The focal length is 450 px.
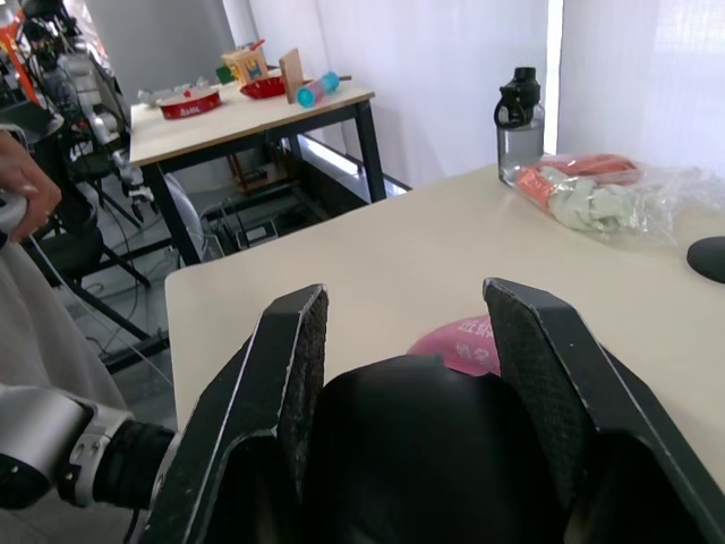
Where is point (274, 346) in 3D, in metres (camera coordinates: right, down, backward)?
(-0.014, 0.012, -0.070)

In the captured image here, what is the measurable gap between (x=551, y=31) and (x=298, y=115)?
29.94 inches

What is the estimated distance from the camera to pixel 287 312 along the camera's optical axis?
0.078 metres

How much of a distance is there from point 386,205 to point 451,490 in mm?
787

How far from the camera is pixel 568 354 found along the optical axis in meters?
0.065

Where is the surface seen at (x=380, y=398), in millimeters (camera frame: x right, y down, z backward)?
(3, 22, -76)

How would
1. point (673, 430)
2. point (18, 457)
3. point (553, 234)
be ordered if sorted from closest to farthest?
point (673, 430) → point (18, 457) → point (553, 234)

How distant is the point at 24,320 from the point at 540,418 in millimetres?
723

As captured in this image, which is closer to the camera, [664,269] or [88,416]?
[88,416]

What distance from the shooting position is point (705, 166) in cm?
67.2

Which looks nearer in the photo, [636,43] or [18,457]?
[18,457]

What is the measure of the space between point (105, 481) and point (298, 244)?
506 millimetres

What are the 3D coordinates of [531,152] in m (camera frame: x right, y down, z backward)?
(0.284, -0.195, -0.749)

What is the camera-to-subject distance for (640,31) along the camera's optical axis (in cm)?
69.7

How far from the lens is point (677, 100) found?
2.231 ft

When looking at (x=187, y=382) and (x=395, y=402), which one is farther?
(x=187, y=382)

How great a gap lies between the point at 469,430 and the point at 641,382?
0.026m

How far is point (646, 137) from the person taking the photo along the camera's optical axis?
74.5 centimetres

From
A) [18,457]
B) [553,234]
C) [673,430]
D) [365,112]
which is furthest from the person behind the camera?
[365,112]

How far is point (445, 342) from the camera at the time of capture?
32.2 cm

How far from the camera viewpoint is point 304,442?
7.0cm

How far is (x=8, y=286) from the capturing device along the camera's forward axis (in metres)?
0.575
